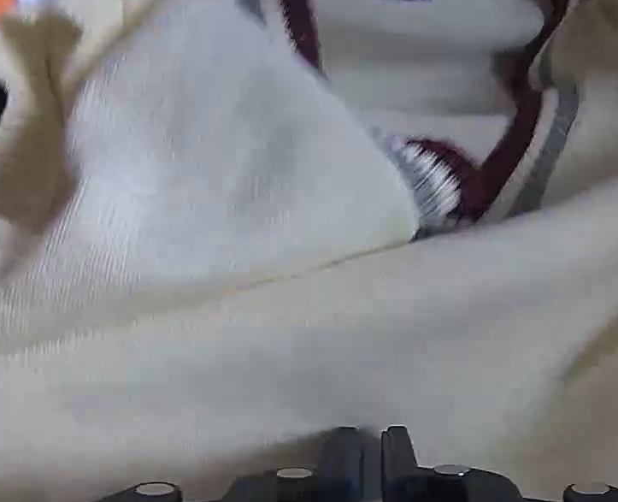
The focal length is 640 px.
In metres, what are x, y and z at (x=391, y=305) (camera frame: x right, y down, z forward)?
(0.020, 0.013, 0.154)

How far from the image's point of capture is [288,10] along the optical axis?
0.23 meters

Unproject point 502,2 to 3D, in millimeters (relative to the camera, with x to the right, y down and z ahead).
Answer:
(86, -115, 267)

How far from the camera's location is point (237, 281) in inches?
5.91

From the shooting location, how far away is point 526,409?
0.16 m

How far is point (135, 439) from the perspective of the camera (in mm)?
136

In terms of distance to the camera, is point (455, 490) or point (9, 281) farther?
point (9, 281)

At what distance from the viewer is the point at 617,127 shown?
0.24 metres

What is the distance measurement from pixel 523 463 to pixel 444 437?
0.081 ft

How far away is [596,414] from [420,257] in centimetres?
6.9

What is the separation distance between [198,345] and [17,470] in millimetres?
52

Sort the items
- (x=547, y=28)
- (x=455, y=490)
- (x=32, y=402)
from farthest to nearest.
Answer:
(x=547, y=28), (x=32, y=402), (x=455, y=490)

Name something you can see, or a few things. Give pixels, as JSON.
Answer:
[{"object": "V-neck collar", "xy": [458, 108]}]

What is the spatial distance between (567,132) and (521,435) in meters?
0.13

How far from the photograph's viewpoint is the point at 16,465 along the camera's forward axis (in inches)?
5.02

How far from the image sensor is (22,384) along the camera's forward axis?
13.7 cm

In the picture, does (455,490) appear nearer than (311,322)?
Yes

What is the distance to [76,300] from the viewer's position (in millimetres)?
141
